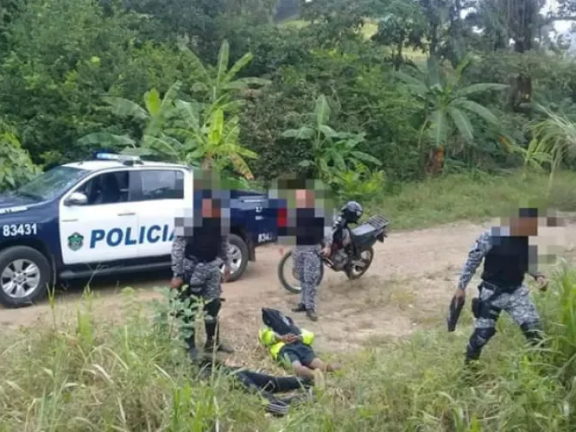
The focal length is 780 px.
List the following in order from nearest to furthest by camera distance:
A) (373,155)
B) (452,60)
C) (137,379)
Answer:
1. (137,379)
2. (373,155)
3. (452,60)

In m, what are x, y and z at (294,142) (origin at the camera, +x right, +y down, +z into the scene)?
(0.10, -1.06, 11.18)

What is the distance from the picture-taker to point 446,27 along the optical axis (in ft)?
53.1

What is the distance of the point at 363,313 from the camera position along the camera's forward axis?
25.0 ft

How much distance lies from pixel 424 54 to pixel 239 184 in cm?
948

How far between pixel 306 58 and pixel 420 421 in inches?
492

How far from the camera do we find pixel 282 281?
815cm

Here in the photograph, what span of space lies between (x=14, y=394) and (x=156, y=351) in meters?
0.88

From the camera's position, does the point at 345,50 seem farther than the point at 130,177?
Yes

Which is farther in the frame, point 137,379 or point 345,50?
point 345,50

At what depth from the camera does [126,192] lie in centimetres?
790

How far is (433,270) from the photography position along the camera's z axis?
9.28 m

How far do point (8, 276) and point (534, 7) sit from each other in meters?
6.26

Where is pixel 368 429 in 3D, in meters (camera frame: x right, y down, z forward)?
(0.43, 1.14, 4.17)

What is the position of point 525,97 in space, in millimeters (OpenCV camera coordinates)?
(3258, -1629, 10761)

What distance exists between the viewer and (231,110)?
503 inches

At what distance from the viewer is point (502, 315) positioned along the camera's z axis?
197 inches

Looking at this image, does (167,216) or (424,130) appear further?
(424,130)

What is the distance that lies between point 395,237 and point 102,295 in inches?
181

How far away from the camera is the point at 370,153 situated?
1214 centimetres

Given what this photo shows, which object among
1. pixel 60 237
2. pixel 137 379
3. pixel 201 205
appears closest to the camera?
pixel 137 379

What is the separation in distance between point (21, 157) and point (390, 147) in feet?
18.5

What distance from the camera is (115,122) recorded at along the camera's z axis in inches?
491
